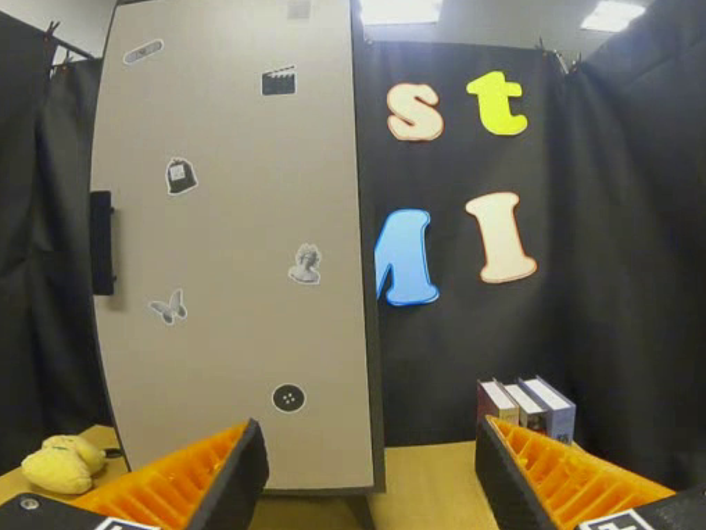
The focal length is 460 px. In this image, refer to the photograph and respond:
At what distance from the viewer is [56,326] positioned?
3.332ft

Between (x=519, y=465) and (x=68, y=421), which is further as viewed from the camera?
(x=68, y=421)

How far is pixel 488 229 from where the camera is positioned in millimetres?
1282

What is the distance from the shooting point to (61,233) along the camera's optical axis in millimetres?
1060

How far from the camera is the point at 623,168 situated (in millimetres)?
1064

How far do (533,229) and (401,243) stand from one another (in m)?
0.407

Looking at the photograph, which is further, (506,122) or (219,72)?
(506,122)

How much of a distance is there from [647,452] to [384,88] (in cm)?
147.8

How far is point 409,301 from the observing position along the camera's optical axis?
1.266m

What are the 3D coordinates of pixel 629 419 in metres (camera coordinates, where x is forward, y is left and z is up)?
(0.962, -0.722, -0.487)

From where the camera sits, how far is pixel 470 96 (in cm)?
136.7

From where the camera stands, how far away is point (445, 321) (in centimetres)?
125.0

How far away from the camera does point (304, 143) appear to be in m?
0.511

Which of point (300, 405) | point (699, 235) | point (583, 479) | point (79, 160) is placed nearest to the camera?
point (583, 479)

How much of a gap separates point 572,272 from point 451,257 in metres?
0.370

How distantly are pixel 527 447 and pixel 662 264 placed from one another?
1.068m

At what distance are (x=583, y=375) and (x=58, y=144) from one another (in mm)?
1722

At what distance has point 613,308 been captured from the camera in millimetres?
1078

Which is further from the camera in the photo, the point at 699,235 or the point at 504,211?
the point at 504,211

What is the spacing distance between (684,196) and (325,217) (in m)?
0.872

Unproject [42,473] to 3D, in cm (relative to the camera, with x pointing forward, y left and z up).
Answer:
(58.8, 57.0, -45.3)

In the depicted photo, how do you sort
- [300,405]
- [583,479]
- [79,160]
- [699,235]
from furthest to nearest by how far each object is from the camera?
[79,160], [699,235], [300,405], [583,479]

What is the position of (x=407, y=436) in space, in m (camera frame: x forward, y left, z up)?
(1.213, -0.152, -0.570)
